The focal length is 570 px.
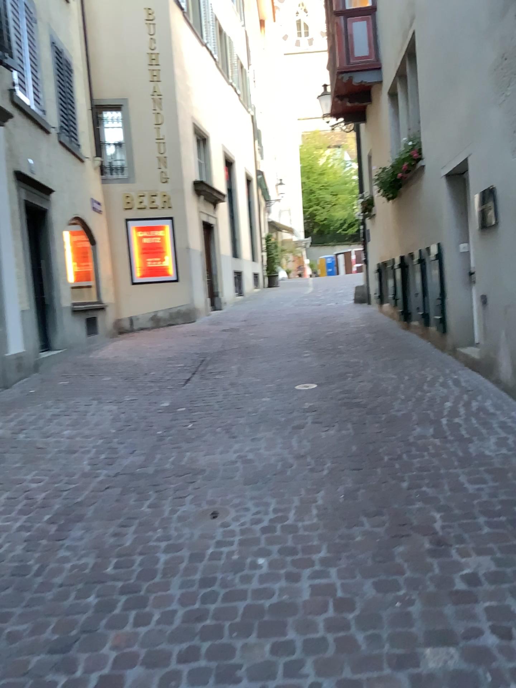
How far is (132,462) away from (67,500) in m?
0.60

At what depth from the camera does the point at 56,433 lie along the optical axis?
4484mm

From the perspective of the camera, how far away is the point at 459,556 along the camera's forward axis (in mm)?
2322

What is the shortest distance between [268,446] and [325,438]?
0.40 meters

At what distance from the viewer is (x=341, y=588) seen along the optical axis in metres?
2.17

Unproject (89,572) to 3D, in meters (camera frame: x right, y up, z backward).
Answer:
(-0.73, -1.03, -2.49)

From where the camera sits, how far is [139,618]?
2.13 meters

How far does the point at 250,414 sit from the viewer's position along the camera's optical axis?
475 centimetres

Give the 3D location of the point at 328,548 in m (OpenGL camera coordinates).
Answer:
(0.31, -0.92, -2.48)

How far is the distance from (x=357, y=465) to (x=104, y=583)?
5.35ft

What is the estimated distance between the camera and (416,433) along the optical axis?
386 centimetres

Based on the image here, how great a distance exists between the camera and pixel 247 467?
3562 millimetres

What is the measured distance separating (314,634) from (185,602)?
540mm

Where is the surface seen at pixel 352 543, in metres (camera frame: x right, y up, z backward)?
(0.42, -0.91, -2.50)

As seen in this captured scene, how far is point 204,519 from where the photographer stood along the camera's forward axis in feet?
9.50

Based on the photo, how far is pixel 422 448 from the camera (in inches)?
140

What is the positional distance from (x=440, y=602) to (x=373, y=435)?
1896 millimetres
